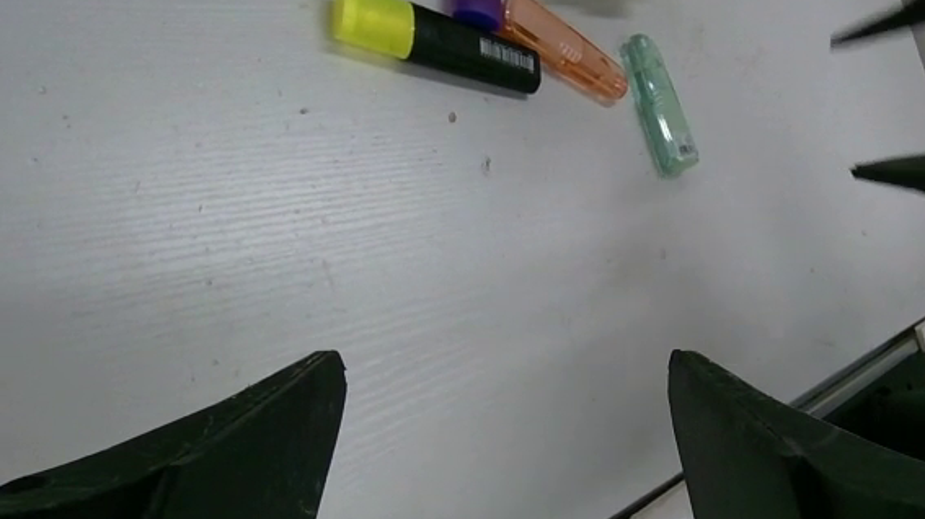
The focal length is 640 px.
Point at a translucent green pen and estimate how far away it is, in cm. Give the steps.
Location: (661, 115)
Edge pixels: (634, 37), (681, 172)
Size in pixels = sqrt((681 - 634)**2 + (172 - 37)**2) = 143 px
Actual size ~ 8.5 cm
Distance = focal length * actual size / size in pixels = 640 * 8.5 / 143 = 38.0 cm
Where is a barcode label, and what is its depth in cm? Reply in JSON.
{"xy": [491, 49], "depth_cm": 30.7}
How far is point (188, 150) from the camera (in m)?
0.234
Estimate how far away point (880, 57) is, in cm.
58.1
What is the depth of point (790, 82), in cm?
48.3
